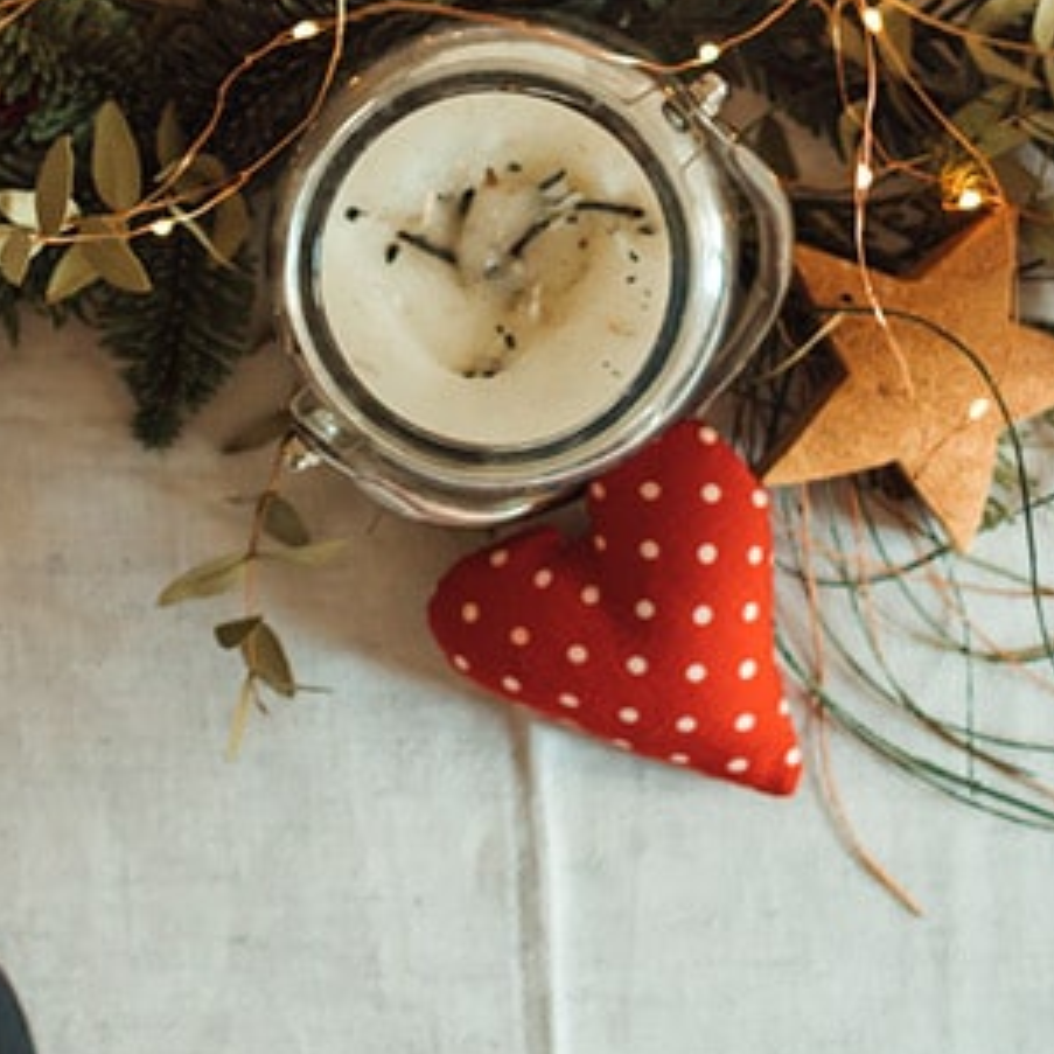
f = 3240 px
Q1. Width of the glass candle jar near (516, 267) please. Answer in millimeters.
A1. 101 millimetres.

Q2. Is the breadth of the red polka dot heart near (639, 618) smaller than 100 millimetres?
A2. Yes.

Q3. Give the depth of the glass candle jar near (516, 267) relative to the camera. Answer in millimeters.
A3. 708 millimetres.

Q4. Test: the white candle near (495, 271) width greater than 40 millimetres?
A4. Yes.

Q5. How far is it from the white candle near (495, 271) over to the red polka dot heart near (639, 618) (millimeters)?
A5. 97 millimetres.

